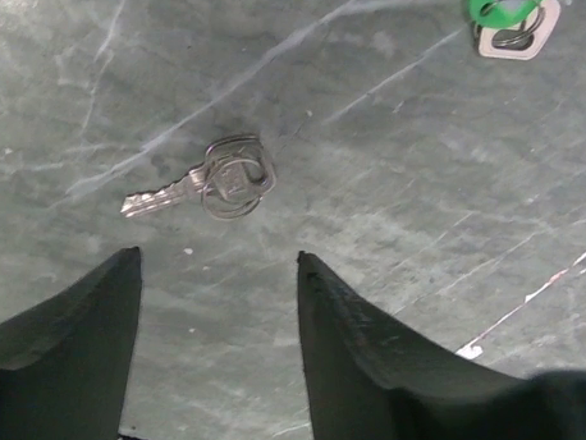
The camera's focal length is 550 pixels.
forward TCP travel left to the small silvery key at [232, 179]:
1.7 inches
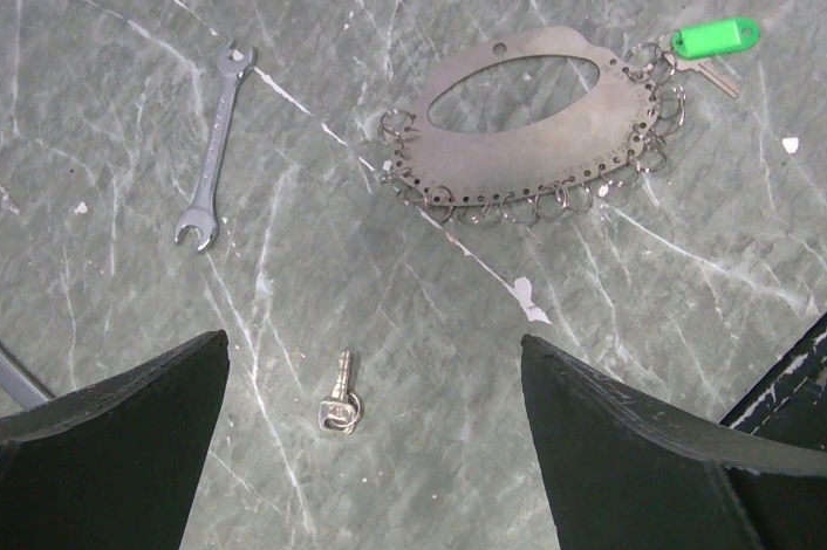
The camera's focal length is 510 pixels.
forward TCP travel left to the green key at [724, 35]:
9.3 inches
